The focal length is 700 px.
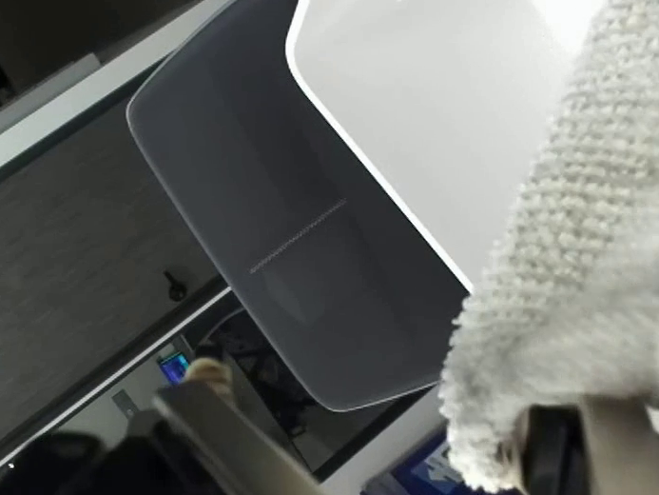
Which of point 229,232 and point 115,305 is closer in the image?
point 229,232

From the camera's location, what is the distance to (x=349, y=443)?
3.74 metres

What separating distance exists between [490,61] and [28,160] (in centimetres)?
267.5

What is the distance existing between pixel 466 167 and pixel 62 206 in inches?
106.25

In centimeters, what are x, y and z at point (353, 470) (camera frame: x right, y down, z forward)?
(12.2, 118.2, 368.7)

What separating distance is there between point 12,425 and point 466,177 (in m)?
3.00

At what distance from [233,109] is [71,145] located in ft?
7.55

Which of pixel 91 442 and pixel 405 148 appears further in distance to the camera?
pixel 405 148

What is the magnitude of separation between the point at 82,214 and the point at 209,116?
2.32 m

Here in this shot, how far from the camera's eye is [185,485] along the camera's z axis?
0.328ft

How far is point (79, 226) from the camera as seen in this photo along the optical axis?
2.92 m

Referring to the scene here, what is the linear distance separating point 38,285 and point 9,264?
150mm

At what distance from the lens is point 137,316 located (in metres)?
3.09

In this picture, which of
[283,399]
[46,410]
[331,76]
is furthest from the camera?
[283,399]

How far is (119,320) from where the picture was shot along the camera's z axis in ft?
10.03

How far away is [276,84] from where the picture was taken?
770 mm

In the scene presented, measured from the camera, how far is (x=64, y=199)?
287.0cm

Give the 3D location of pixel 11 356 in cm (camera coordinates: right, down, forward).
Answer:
(-139.0, 47.6, 288.5)

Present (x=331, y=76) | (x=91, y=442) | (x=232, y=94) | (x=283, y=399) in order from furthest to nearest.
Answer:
(x=283, y=399), (x=232, y=94), (x=331, y=76), (x=91, y=442)

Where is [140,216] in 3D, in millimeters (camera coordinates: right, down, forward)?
(-838, -139, 3020)

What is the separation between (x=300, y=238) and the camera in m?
0.82

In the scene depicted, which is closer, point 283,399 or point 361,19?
point 361,19

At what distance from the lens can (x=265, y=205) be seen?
81.3 cm
